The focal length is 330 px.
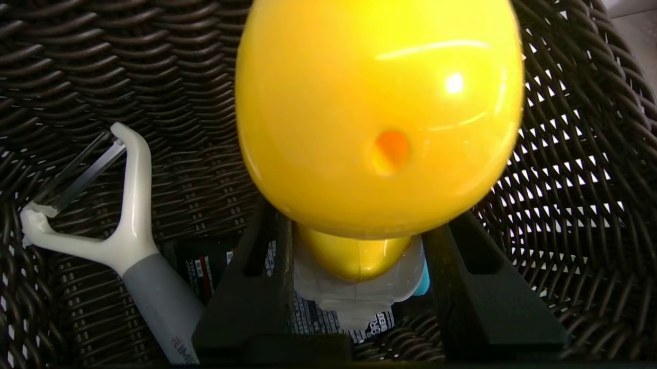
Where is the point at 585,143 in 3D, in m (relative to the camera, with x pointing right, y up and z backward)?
(0.126, 0.019, -0.159)

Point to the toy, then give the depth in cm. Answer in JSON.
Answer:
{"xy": [380, 113], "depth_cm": 5.6}

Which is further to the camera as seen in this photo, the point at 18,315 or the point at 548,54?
the point at 548,54

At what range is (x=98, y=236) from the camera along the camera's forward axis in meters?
0.165

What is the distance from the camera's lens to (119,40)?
0.121 metres

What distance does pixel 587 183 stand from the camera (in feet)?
0.531

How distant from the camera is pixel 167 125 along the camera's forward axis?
0.165 m

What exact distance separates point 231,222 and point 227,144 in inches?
1.78

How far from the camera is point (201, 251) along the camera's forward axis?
16.1 centimetres

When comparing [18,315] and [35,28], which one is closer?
[35,28]

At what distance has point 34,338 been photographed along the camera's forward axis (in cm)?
14.0

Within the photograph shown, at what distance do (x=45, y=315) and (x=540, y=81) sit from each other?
0.264m

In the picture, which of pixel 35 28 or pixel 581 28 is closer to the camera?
pixel 35 28

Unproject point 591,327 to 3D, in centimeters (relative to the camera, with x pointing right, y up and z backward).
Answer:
(11.3, -6.2, -13.9)

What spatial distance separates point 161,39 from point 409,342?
0.571 feet

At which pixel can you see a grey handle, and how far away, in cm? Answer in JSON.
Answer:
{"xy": [161, 301], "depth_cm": 12.4}

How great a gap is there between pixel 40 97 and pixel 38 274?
82 millimetres

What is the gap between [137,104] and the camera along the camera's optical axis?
0.484 feet

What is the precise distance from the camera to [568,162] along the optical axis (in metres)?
0.167

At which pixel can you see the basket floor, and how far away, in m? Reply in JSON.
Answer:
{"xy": [575, 154], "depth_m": 0.164}
